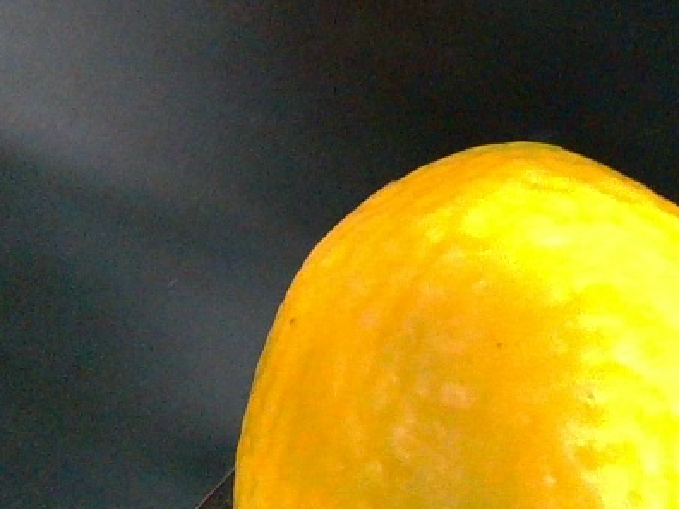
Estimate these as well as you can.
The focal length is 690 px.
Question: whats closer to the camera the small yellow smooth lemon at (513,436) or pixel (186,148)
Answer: The small yellow smooth lemon at (513,436).

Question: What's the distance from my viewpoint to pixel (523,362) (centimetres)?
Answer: About 6.0 centimetres.

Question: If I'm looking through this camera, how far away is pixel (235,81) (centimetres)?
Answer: About 18.9 centimetres.

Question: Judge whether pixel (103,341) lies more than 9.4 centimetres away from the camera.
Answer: Yes.

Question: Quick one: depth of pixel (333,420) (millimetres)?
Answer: About 64 millimetres.

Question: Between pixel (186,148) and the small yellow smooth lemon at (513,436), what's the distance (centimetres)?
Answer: About 14.5 centimetres.

